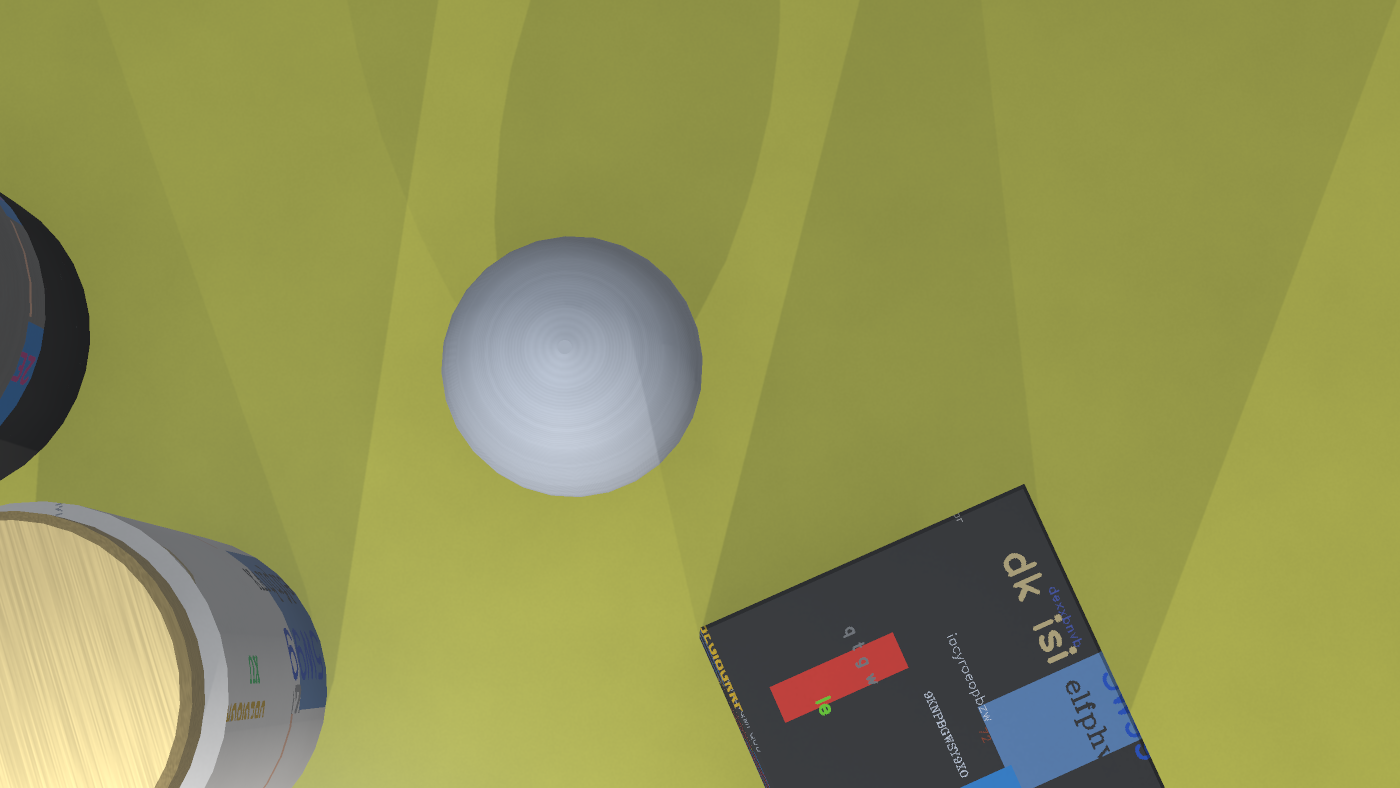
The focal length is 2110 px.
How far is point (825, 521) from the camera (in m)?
0.57
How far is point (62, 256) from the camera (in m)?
0.57
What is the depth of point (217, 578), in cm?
47.1
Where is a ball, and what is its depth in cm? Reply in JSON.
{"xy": [572, 366], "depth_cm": 50.7}
